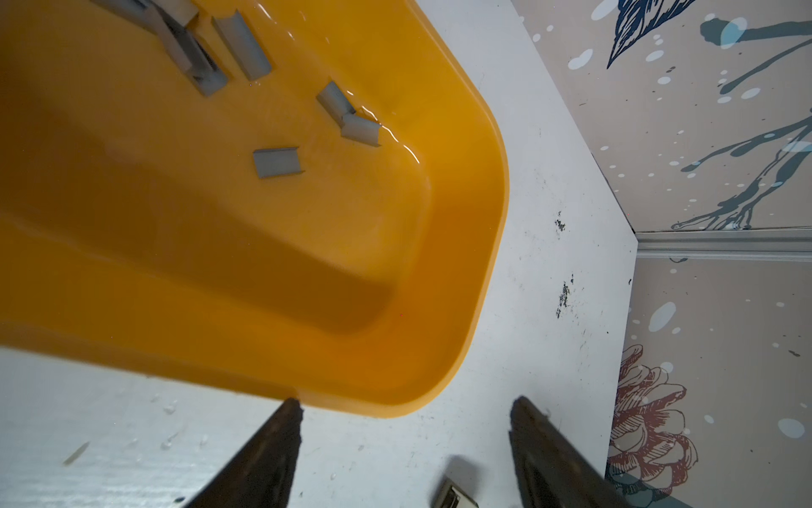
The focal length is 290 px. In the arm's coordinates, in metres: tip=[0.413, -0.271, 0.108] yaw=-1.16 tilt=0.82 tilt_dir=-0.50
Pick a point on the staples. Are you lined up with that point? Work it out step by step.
Staples: at (277, 162)
Where the gripper would land if lowered vertically: (297, 342)
Error right in the picture ~ -0.012 m
Error up in the picture ~ 0.093 m
Picture right, in the arm's axes = (cos(yaw), sin(yaw)) = (cos(-1.16), sin(-1.16)) = (0.399, -0.917)
Picture up, in the arm's axes = (-sin(yaw), cos(yaw)) = (0.917, 0.399)
Move = error right * picture right + error up * picture up = -0.012 * (0.399, -0.917) + 0.093 * (0.917, 0.399) = (0.080, 0.048) m
New position = tip + move = (0.413, -0.271) + (0.080, 0.048) = (0.493, -0.223) m
Distance to move = sqrt(0.080**2 + 0.048**2) = 0.093 m
Lined up (within 0.02 m)? 0.093 >= 0.02, so no
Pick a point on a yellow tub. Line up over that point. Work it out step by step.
Yellow tub: at (483, 272)
Where the gripper would land if lowered vertically: (297, 342)
Error right in the picture ~ 0.086 m
Error up in the picture ~ 0.037 m
Picture right, in the arm's axes = (cos(yaw), sin(yaw)) = (cos(-1.16), sin(-1.16)) = (0.399, -0.917)
Picture up, in the arm's axes = (-sin(yaw), cos(yaw)) = (0.917, 0.399)
Move = error right * picture right + error up * picture up = 0.086 * (0.399, -0.917) + 0.037 * (0.917, 0.399) = (0.068, -0.064) m
New position = tip + move = (0.413, -0.271) + (0.068, -0.064) = (0.481, -0.335) m
Distance to move = sqrt(0.068**2 + (-0.064)**2) = 0.093 m
Lined up before the move (within 0.02 m)? 0.093 >= 0.02, so no
